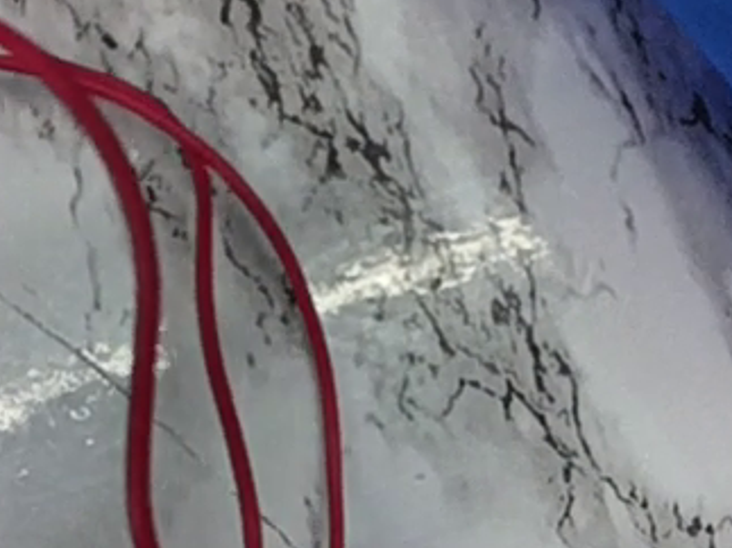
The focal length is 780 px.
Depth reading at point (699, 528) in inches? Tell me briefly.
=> Roughly 4.1 inches from the viewpoint.
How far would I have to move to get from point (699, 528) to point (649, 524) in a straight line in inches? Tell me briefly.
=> Somewhere around 0.4 inches.
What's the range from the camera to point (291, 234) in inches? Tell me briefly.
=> About 3.9 inches from the camera.
